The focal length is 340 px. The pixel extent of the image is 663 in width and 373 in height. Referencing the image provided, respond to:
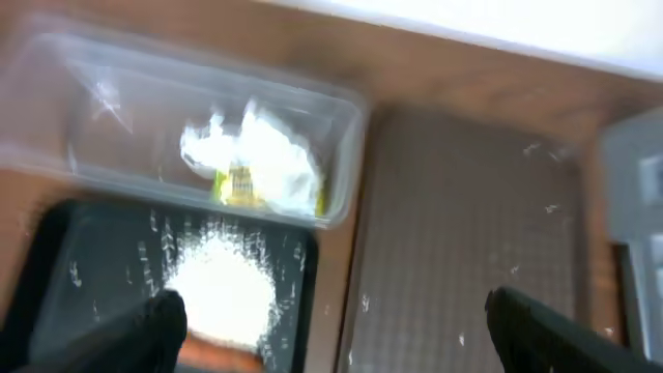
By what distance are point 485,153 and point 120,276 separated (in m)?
0.461

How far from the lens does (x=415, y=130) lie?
0.448m

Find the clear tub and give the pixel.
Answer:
(62,94)

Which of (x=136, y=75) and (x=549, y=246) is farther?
(x=549, y=246)

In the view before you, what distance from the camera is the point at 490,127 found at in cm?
46.6

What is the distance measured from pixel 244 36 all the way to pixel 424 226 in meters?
0.341

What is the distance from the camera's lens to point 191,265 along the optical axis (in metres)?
0.359

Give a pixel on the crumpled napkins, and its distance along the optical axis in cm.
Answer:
(271, 155), 36.7 cm

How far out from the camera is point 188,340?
0.328 m

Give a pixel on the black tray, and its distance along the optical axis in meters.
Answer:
(62, 270), 0.340 meters

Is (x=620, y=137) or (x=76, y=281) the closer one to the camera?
(x=76, y=281)

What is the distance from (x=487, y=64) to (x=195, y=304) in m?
0.502

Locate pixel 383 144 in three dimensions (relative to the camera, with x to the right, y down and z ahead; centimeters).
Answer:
(6.4, -5.5, 43.5)

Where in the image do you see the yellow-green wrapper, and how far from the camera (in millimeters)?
(236, 187), 363 millimeters

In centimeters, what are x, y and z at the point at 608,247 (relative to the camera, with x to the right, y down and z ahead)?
(36.7, 8.0, 44.5)

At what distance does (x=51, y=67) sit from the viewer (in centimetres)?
39.4

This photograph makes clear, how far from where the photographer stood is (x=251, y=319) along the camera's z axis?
35.3cm

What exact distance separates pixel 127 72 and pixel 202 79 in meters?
0.089

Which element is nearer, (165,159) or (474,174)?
(165,159)

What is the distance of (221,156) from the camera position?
1.177ft

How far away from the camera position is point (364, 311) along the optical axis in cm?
37.5
